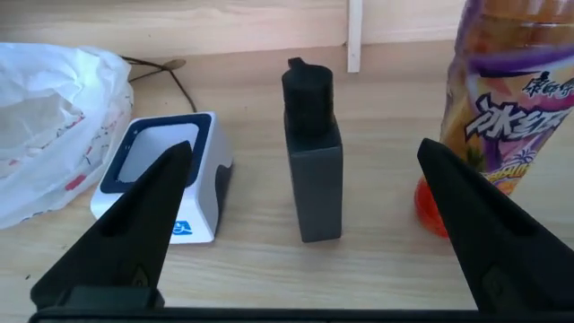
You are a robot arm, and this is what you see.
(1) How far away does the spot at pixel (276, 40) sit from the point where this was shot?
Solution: About 21.1 in
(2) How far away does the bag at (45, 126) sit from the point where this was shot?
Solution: About 17.9 in
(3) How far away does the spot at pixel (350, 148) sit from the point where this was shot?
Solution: About 12.9 in
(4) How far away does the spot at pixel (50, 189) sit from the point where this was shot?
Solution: About 12.1 in
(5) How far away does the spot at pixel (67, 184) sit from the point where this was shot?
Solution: About 12.6 in
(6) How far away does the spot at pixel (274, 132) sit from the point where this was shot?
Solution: About 14.4 in
